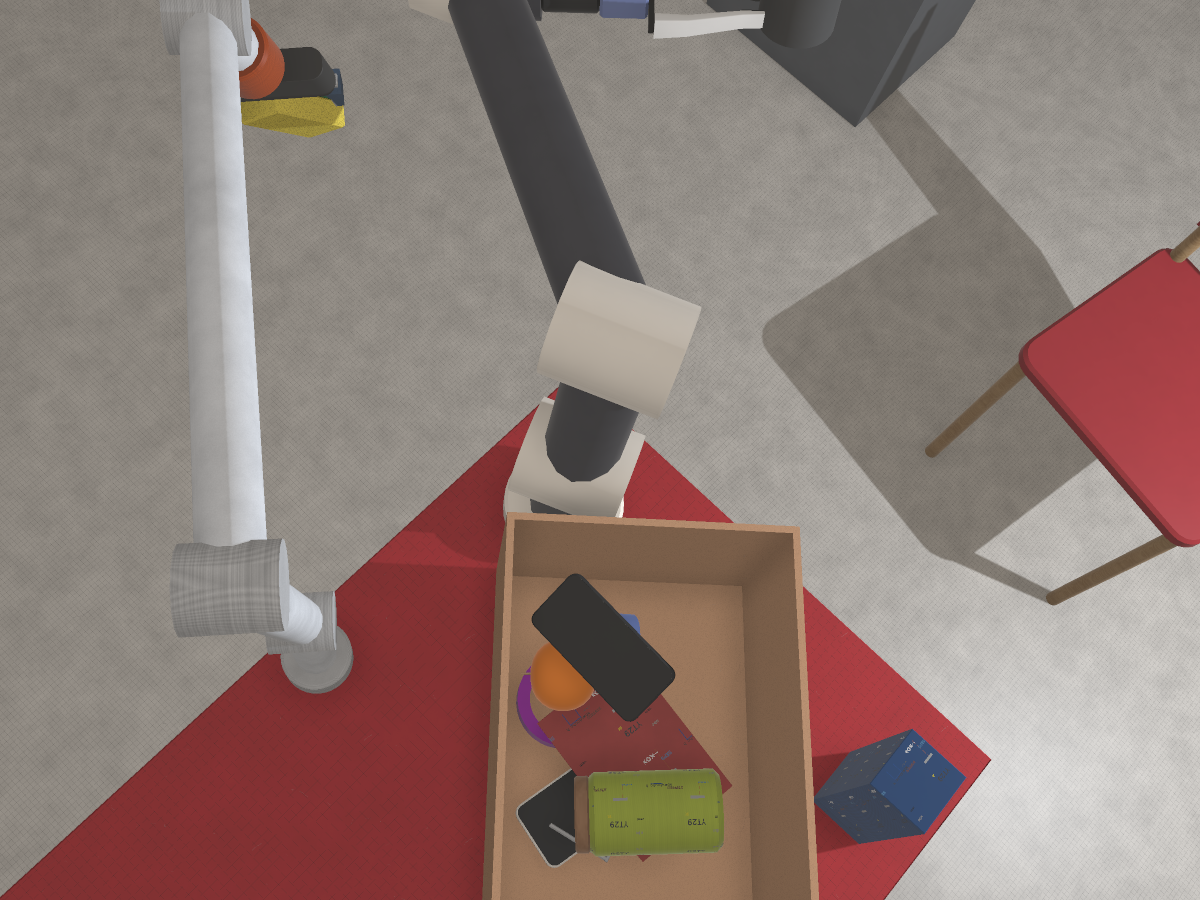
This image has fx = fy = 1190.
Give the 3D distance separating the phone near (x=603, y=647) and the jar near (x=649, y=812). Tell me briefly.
They're about 0.17 m apart.
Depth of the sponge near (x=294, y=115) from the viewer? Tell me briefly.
Somewhere near 1.21 m.
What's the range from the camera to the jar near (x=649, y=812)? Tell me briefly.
1.19 m from the camera.
